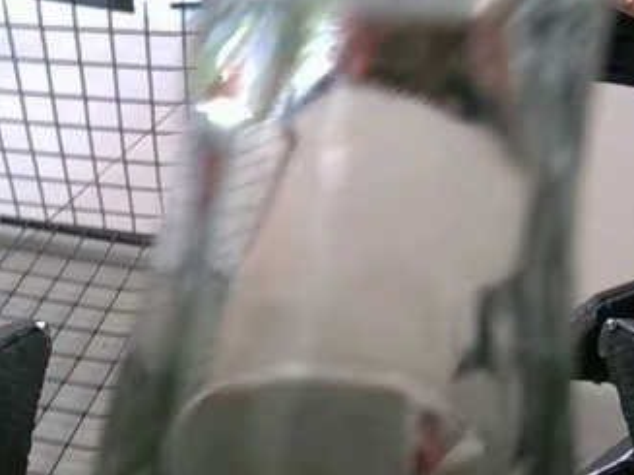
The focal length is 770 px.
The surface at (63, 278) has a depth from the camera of two hundred ninety-three millimetres.
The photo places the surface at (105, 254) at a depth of three hundred six millimetres.
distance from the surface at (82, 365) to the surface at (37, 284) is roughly fifty-three millimetres
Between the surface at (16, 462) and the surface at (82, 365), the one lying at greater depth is the surface at (82, 365).
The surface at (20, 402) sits eighty-five millimetres from the camera.
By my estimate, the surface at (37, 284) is two hundred ninety-one millimetres from the camera.
